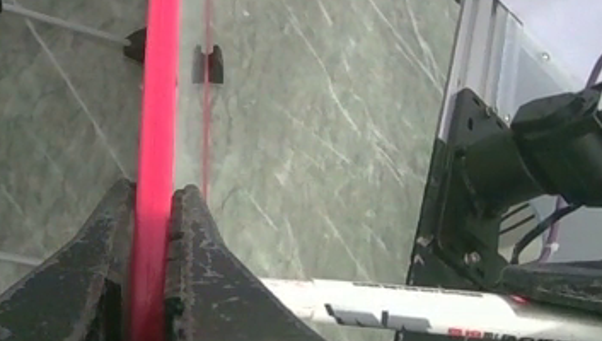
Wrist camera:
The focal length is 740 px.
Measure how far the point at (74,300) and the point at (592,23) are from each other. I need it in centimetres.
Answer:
88.0
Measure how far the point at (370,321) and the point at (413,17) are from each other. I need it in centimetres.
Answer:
60.7
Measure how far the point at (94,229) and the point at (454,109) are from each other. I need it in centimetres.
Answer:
63.0
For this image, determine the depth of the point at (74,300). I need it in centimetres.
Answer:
8.6
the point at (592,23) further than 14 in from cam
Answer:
yes
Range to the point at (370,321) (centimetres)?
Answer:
17.3
